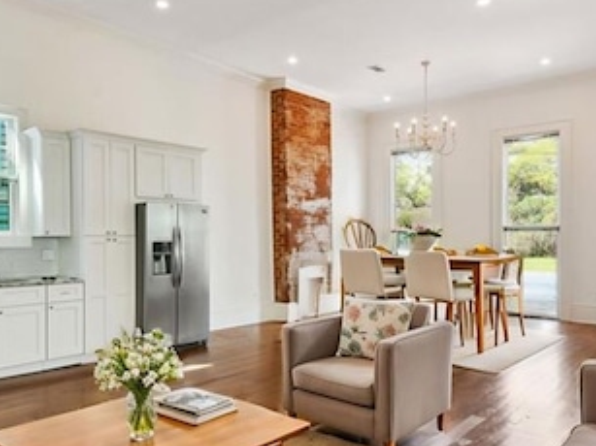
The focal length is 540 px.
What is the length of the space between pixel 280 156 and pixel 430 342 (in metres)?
4.95

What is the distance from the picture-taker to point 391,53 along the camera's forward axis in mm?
6554

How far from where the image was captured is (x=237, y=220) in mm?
7278

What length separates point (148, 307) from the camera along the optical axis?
5358mm

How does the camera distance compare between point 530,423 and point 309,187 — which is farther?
point 309,187

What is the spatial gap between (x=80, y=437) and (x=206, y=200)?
16.2 feet

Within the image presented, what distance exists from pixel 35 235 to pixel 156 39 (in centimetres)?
256

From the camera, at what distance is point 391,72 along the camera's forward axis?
7.29m

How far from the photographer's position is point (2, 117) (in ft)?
16.4

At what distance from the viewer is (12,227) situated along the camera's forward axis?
4.98 meters

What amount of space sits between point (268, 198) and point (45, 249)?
10.6ft

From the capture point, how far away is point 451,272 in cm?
592

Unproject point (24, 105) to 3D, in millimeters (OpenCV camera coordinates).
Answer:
(-2580, -1089, 5192)

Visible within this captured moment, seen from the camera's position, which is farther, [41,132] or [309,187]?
[309,187]

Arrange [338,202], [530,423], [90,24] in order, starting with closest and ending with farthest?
[530,423] → [90,24] → [338,202]

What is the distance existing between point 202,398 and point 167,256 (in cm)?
334

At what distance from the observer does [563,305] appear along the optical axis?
732 centimetres

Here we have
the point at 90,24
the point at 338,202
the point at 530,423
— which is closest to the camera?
the point at 530,423

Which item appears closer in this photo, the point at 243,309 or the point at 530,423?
the point at 530,423

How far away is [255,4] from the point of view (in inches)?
208

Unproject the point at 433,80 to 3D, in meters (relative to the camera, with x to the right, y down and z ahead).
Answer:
(1.86, -1.93, 7.59)

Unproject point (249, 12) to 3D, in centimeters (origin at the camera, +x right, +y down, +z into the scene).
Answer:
(-48, -204, 545)

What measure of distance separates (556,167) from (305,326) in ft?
18.6
